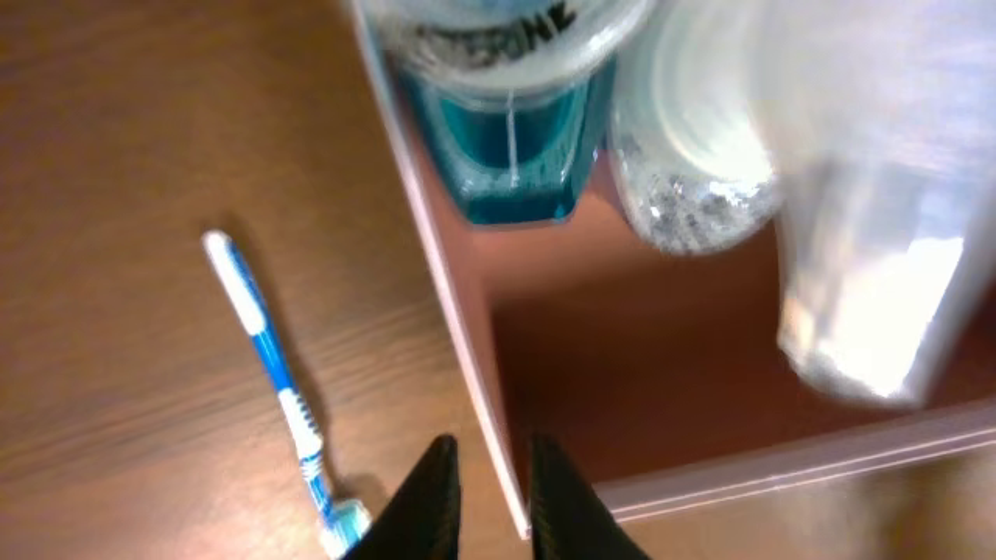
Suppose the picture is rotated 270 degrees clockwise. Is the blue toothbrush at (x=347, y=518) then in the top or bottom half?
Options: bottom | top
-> bottom
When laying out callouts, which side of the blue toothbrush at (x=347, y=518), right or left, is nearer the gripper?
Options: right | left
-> right
